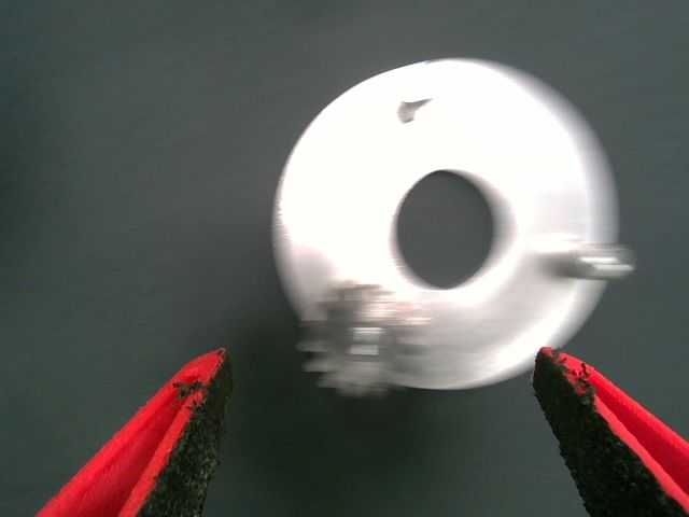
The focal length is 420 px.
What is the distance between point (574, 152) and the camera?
0.166 m

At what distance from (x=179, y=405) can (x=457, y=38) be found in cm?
16.8

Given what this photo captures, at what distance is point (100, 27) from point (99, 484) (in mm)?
176

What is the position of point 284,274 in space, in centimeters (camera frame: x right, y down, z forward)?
(-2.6, 0.3, 17.4)

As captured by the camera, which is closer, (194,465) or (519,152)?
(194,465)

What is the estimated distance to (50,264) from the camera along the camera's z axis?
0.172m

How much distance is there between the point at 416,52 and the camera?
0.168 metres

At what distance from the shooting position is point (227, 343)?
0.176 metres

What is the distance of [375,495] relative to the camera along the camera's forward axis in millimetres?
184

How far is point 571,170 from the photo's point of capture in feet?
0.547

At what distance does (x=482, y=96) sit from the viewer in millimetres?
163

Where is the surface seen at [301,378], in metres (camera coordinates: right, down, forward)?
(-0.020, 0.048, 0.179)

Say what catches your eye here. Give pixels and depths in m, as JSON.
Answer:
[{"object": "carrier disc", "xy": [323, 193], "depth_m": 0.165}]

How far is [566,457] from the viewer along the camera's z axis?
84mm

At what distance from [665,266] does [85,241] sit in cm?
24.7

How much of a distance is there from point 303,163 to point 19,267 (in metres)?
0.127

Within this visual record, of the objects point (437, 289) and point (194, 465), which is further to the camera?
point (437, 289)
